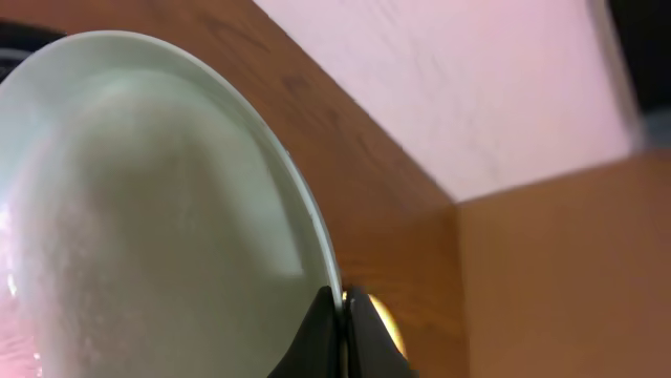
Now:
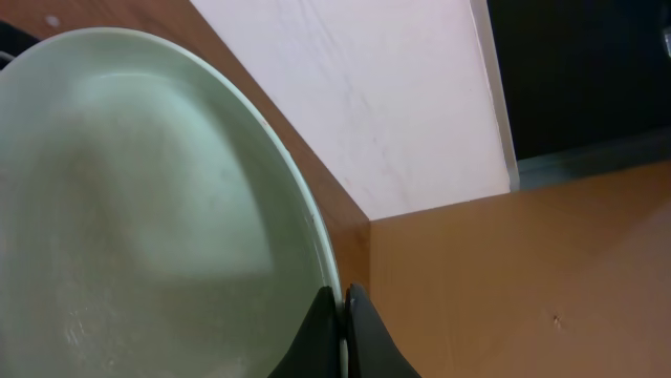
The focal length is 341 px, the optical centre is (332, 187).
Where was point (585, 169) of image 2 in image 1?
out of view
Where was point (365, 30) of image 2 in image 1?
out of view
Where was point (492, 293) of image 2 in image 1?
[616, 275]
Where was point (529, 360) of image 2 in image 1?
out of view
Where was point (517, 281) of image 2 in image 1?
[651, 260]
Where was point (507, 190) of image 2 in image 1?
[625, 151]
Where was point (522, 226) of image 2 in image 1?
[653, 193]
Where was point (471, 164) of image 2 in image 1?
[574, 125]
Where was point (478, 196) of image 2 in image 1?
[587, 163]
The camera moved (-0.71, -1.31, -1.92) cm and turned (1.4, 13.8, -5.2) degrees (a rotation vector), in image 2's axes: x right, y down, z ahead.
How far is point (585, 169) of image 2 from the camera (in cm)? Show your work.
In image 1: out of view, so can't triangulate
Depth by eye ~ 72.9 cm
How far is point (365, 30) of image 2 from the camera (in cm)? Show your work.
In image 1: out of view, so can't triangulate
Depth by eye ~ 51.6 cm
